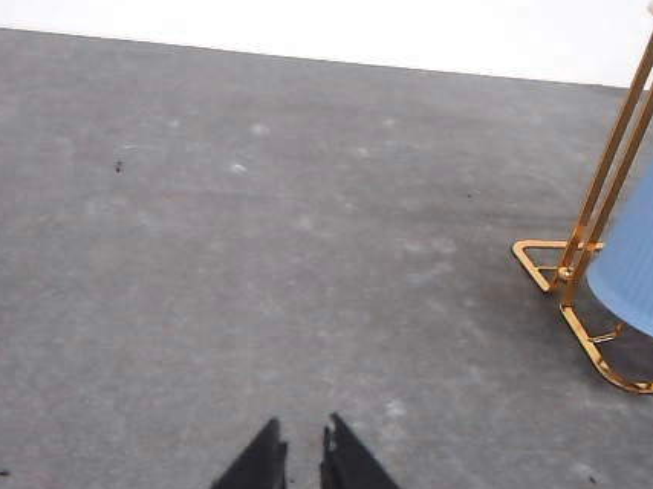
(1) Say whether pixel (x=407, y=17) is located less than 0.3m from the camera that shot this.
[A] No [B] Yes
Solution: A
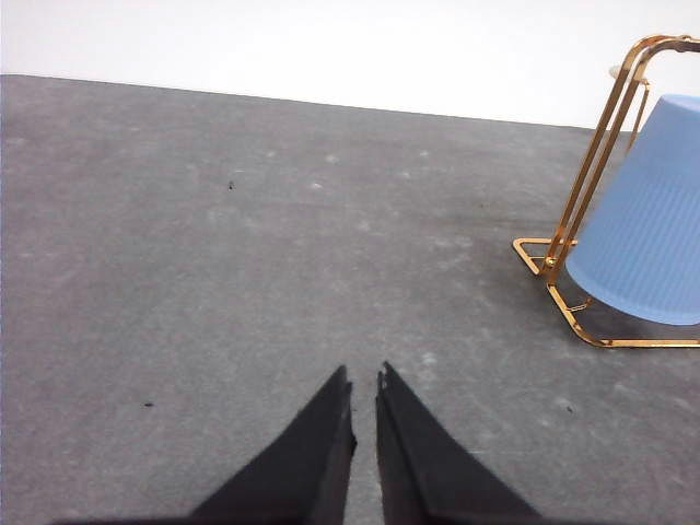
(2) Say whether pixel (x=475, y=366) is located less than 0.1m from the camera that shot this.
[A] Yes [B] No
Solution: B
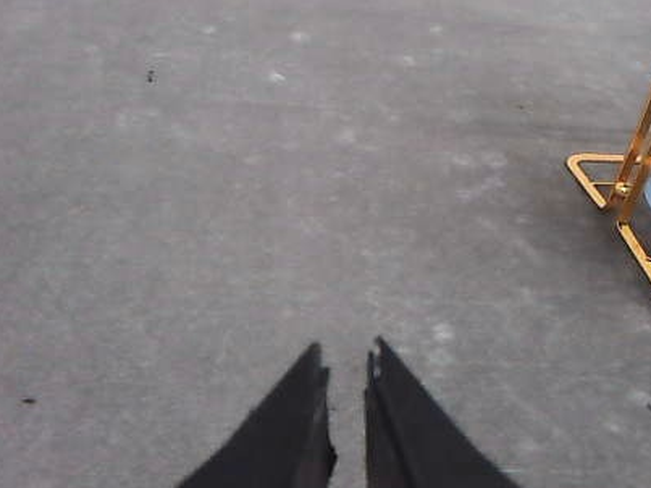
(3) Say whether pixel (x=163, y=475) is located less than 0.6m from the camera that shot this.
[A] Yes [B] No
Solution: A
